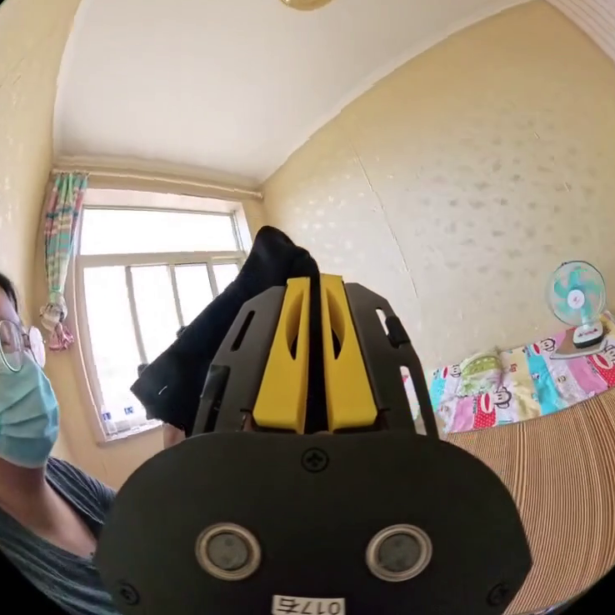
Between the spot at (488, 267) and the spot at (231, 268), how far is it (metres)?
approximately 2.30 m
Between the spot at (194, 147) and the spot at (224, 181), how far is it (metres)?
approximately 0.55 m
Between the spot at (238, 133) and the spot at (126, 164), how far is it (metres)?
approximately 1.11 m
At what distance from the camera does the spot at (238, 133) appear (metres)?
approximately 1.80 m
Which is further off, the spot at (488, 267) or the spot at (231, 268)?
the spot at (231, 268)
